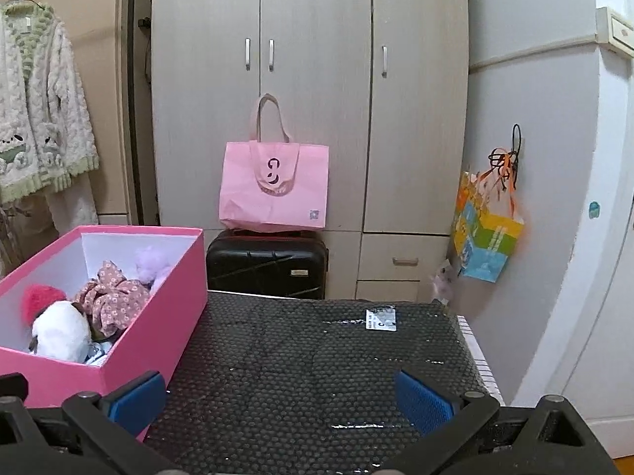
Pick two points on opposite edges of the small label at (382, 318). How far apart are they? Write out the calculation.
Physical size ≈ 4.3 cm
Endpoints: (365, 318), (396, 318)
Size in pixels = 396 - 365 = 31 px
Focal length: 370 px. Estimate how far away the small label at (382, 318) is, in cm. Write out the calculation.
Depth = focal length × physical size / size in pixels = 370 × 4.3 / 31 = 51.3 cm
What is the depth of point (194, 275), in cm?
45.3
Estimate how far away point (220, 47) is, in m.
0.959
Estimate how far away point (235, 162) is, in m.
1.064
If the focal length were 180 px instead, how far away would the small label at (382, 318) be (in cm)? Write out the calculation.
Depth = focal length × physical size / size in pixels = 180 × 4.3 / 31 = 25.0 cm
